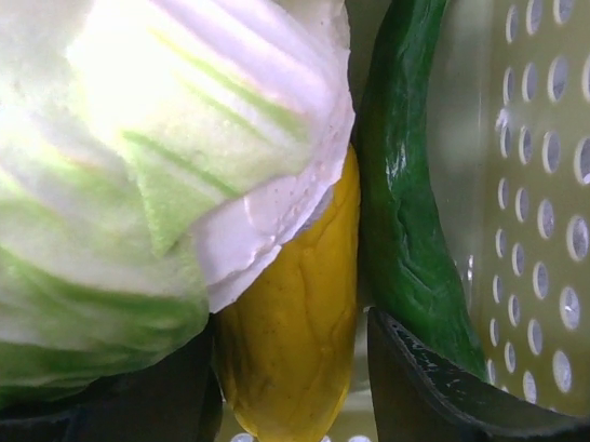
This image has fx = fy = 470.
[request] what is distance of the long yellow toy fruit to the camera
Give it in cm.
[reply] 11.6 cm
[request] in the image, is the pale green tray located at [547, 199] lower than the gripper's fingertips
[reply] no
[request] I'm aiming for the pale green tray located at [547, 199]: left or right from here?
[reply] right
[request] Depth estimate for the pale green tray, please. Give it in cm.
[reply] 10.7 cm
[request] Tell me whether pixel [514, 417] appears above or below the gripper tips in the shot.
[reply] below
